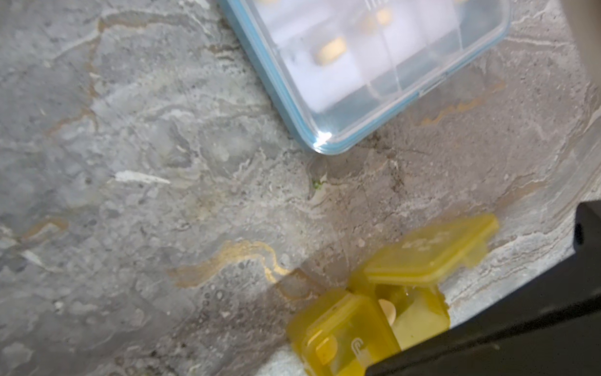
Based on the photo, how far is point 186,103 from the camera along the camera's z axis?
0.368ft

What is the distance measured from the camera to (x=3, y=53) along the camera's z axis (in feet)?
0.323

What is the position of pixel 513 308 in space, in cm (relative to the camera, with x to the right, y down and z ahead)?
(5.8, 3.1, 7.8)

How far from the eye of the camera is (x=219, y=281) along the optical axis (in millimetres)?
114

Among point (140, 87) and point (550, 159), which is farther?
point (550, 159)

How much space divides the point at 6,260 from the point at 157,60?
63 mm

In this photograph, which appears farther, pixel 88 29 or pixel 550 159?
pixel 550 159

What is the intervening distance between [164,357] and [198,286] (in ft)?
0.073

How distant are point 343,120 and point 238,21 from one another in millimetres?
39

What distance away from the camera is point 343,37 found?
0.108 m

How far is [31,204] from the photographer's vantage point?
99 mm

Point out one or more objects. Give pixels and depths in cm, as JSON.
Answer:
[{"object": "small amber pillbox", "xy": [354, 335], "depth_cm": 10.3}, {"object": "blue-grey pillbox", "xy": [354, 25], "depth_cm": 10.9}]

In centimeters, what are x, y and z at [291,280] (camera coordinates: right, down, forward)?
(-0.3, 3.3, 12.2)

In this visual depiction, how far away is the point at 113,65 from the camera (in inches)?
4.18

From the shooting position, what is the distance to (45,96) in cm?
10.1

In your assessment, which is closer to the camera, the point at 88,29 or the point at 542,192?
the point at 88,29

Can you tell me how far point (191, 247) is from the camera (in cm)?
11.1

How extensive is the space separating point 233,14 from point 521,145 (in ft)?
0.524
